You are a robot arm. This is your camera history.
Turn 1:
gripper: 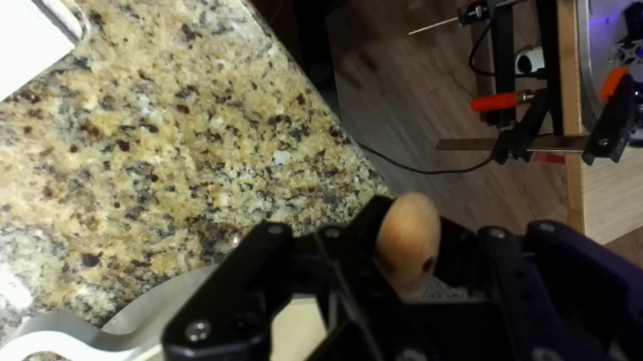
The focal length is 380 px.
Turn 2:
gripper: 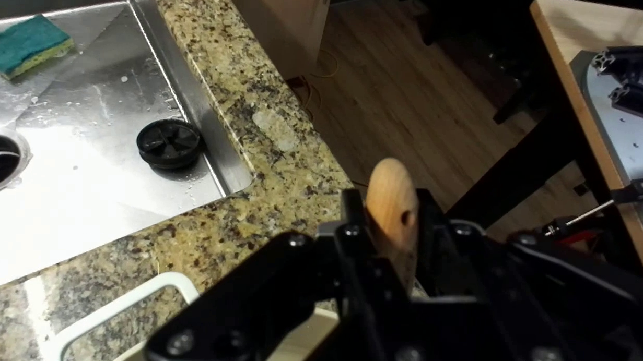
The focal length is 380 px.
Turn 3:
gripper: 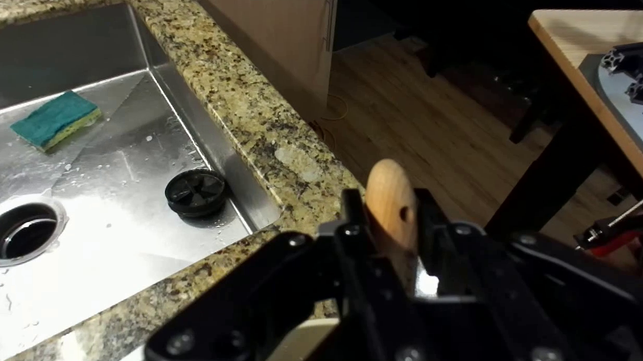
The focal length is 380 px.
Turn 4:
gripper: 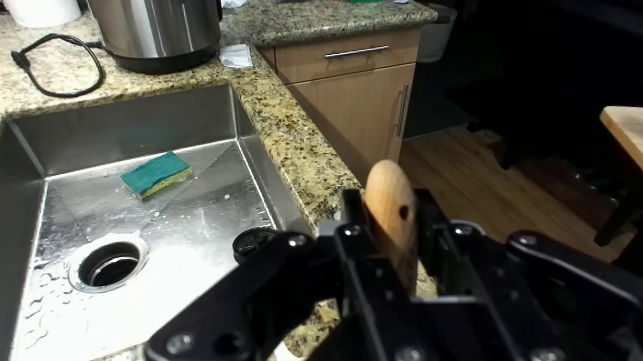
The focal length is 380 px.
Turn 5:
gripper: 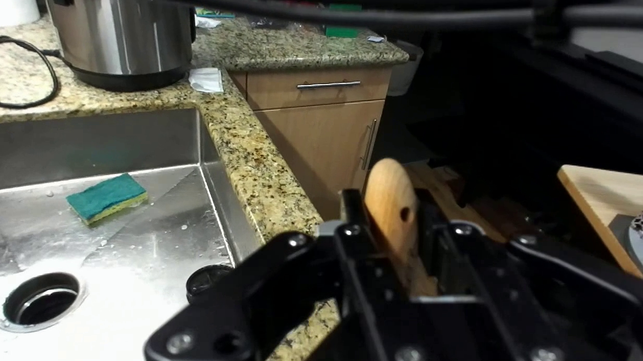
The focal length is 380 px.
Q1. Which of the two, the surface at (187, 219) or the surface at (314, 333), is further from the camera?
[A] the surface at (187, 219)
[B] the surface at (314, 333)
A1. [A] the surface at (187, 219)

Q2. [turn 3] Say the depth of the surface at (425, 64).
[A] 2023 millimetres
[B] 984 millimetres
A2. [A] 2023 millimetres

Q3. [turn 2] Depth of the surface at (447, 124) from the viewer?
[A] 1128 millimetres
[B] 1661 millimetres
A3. [B] 1661 millimetres

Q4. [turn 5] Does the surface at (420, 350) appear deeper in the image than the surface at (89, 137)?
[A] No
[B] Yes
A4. [A] No

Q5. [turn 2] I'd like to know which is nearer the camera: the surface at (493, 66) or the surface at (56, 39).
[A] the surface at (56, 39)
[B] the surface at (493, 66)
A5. [A] the surface at (56, 39)

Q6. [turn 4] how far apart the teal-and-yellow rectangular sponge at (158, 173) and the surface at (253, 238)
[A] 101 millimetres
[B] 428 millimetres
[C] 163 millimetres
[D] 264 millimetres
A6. [D] 264 millimetres

